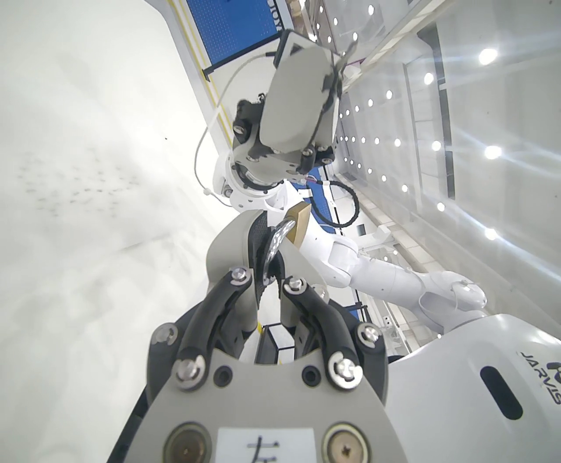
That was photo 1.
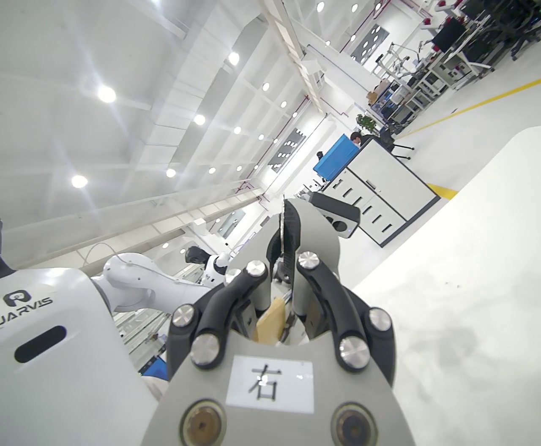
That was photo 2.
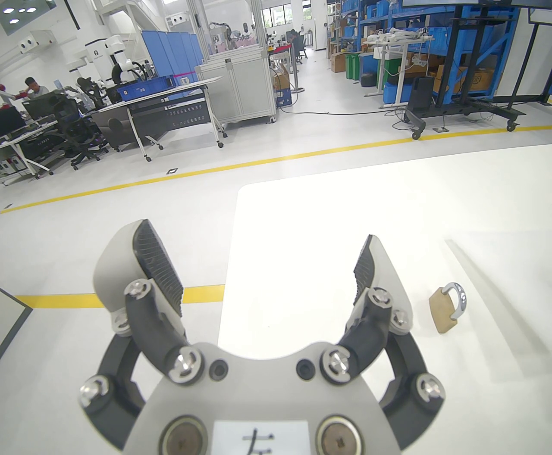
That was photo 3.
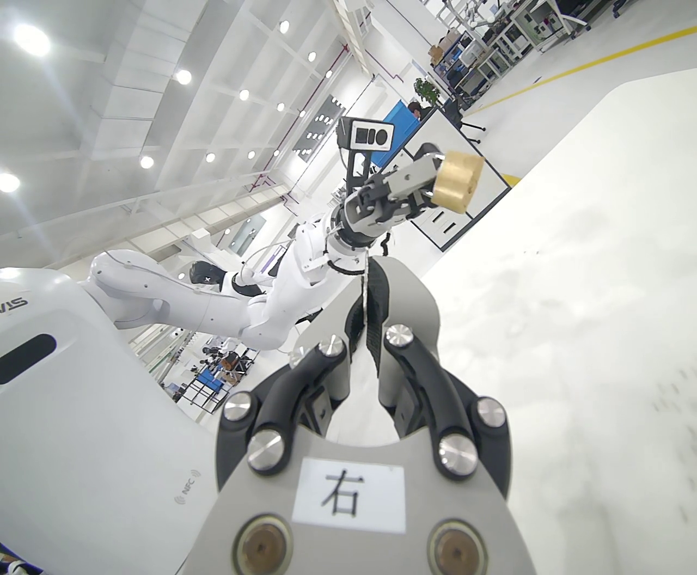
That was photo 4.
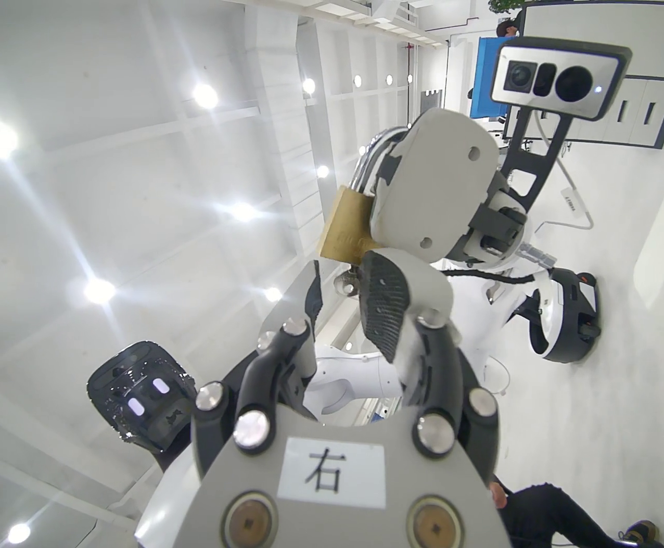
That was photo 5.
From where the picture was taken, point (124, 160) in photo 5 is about 2.2 m away.
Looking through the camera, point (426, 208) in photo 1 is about 5.3 m away.
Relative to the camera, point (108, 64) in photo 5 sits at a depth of 1.9 m.
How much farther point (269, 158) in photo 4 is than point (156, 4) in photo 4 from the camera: 3.9 m.
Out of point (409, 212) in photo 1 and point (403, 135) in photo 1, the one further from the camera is point (409, 212) in photo 1.
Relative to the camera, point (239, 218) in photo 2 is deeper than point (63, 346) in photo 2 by 6.5 m.
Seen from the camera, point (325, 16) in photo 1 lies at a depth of 5.0 m.
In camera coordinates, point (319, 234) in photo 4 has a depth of 0.4 m.
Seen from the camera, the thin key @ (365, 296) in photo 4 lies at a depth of 0.1 m.
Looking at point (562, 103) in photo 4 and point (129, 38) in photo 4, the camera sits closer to point (562, 103) in photo 4.
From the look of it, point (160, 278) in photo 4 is 0.5 m from the camera.
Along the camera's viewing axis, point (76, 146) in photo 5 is 1.8 m out.
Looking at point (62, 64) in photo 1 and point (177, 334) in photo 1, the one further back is point (62, 64) in photo 1.
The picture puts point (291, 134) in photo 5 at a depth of 3.4 m.
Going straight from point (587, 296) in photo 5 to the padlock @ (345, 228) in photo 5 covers 1.6 m.
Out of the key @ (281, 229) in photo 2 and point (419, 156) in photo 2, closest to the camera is the key @ (281, 229) in photo 2.
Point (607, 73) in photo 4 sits 1.9 m from the camera.
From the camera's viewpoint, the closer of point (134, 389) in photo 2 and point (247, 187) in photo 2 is point (134, 389) in photo 2.
